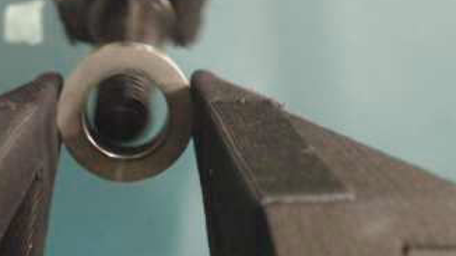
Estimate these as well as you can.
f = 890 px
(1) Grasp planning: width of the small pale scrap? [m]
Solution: 0.012
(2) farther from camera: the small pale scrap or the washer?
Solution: small pale scrap
